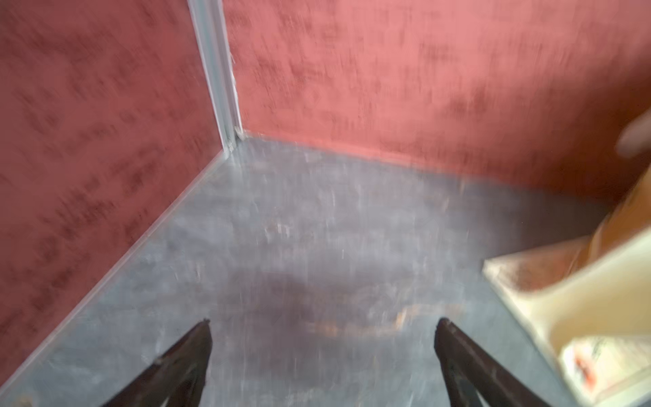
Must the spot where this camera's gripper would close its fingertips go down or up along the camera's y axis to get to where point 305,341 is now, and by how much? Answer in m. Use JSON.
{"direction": "down", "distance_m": 0.072}

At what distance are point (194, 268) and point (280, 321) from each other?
0.12m

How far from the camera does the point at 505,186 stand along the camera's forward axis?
41.3 centimetres

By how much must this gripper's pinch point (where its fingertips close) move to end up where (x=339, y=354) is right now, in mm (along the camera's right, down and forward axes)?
(16, 81, 117)

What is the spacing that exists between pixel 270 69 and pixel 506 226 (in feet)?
1.49

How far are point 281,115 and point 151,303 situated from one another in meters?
0.36

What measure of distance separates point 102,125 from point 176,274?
0.577ft

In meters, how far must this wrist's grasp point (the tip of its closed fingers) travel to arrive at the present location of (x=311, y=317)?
0.15

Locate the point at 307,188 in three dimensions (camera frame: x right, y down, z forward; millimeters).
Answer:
(-25, -21, 368)

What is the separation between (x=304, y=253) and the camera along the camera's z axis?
283 mm

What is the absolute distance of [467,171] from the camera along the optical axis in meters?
0.43

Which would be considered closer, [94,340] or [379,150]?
[94,340]

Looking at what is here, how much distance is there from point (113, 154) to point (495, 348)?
463mm

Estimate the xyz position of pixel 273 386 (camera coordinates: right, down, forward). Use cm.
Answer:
(-4.2, 14.4, 19.2)

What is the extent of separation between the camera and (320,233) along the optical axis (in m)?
0.31

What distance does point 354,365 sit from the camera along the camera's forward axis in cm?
20.7

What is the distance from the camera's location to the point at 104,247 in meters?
0.28

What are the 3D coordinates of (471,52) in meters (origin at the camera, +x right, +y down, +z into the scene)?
(0.214, -0.202, 0.328)

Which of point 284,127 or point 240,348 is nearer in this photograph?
point 240,348

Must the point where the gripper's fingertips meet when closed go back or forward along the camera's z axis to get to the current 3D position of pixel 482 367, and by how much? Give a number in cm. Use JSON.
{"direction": "back", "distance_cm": 2.6}

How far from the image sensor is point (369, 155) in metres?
0.45

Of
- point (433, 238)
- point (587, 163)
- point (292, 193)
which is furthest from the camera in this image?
point (587, 163)

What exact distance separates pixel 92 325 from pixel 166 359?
0.22 meters

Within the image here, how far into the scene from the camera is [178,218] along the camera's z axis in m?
0.31

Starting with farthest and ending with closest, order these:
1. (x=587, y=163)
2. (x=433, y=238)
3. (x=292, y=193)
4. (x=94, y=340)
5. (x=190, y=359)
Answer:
1. (x=587, y=163)
2. (x=292, y=193)
3. (x=433, y=238)
4. (x=94, y=340)
5. (x=190, y=359)

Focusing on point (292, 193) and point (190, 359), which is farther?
point (292, 193)

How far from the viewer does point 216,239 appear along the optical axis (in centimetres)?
28.8
